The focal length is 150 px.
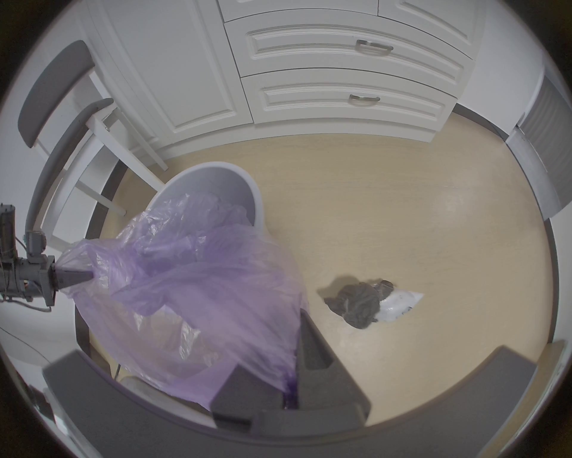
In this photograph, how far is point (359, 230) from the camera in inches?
15.76

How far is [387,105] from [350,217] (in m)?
0.444

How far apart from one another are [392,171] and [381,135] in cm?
20.7

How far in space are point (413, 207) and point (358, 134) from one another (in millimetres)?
366

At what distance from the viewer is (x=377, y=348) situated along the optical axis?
28.3cm

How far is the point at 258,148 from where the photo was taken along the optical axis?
0.571m

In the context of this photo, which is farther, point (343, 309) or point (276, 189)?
point (276, 189)

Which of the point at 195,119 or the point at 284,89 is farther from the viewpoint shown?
the point at 195,119

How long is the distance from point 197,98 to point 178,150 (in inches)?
12.27

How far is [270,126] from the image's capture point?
537 mm

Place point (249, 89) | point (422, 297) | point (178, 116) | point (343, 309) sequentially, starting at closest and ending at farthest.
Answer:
point (343, 309), point (422, 297), point (249, 89), point (178, 116)

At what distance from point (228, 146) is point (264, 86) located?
0.304 meters

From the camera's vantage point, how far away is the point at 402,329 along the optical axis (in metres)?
0.290

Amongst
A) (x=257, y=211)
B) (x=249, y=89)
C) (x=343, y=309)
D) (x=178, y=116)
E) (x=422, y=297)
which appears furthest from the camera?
(x=178, y=116)

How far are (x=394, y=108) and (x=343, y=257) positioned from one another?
565 mm

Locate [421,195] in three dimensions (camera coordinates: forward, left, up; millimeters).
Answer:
(414, -461, 116)

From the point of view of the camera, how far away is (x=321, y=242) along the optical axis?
0.402m

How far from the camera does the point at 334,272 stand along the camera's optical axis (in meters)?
0.369

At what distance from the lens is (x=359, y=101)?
0.406 m

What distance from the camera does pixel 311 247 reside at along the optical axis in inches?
15.73

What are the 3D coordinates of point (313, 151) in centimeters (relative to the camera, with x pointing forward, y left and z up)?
(52.9, -10.5, 28.6)

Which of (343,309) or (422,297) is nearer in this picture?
(343,309)

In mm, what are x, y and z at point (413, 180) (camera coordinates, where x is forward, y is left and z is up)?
(438, -457, 175)
